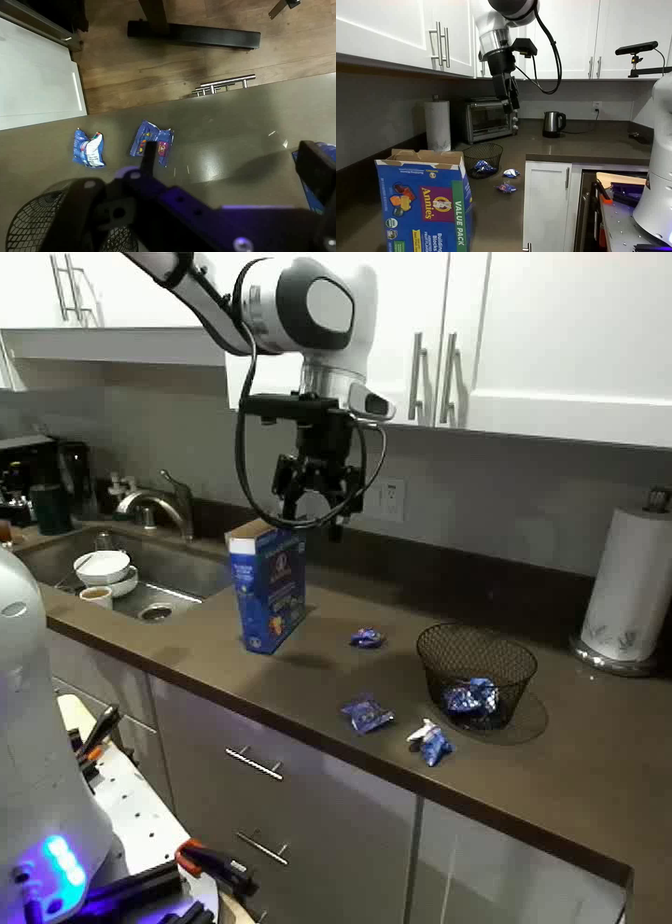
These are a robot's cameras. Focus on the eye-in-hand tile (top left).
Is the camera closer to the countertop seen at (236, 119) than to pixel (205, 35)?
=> Yes.
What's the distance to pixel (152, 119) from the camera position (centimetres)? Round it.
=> About 47 centimetres.
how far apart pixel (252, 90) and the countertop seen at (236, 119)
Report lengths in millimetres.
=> About 58 millimetres.
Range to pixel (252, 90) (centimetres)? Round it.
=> About 45 centimetres.
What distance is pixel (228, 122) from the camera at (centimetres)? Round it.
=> About 46 centimetres.
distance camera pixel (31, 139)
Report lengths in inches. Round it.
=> About 19 inches.
